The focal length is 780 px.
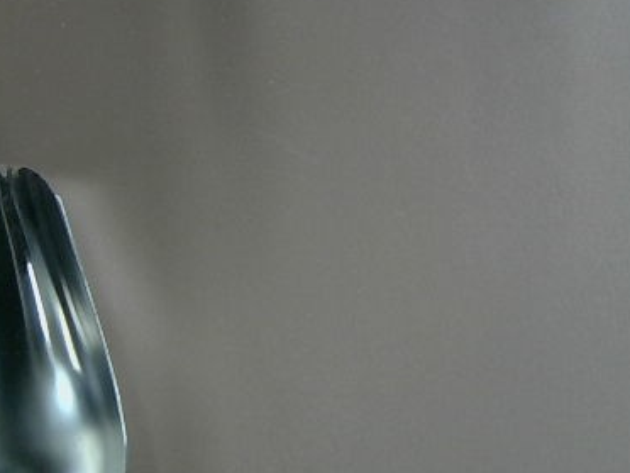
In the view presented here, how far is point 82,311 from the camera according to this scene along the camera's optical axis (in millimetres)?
280

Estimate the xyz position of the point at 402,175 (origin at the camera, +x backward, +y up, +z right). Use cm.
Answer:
(-29.3, 2.3, 3.3)

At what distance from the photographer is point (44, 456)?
281 millimetres

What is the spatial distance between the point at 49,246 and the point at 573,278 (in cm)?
19.4

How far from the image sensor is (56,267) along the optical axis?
0.279 meters

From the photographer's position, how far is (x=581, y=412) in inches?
12.13

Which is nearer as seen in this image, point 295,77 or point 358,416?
point 295,77

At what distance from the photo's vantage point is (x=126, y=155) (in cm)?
29.2

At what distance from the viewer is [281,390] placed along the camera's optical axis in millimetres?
306

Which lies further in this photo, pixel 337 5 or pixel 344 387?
pixel 344 387

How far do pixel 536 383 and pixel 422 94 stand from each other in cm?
12.0

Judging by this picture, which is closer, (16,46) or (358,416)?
(16,46)

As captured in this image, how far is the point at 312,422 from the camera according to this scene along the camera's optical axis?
0.308 meters

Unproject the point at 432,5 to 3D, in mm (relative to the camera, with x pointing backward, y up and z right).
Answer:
(-283, 85, 43)

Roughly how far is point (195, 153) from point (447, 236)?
100 millimetres

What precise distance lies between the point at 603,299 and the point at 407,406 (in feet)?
0.282

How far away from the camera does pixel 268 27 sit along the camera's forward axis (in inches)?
11.19

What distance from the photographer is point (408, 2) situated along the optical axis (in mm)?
283

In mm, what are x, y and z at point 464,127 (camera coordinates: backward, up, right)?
(-290, 41, 56)

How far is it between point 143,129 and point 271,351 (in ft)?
0.318
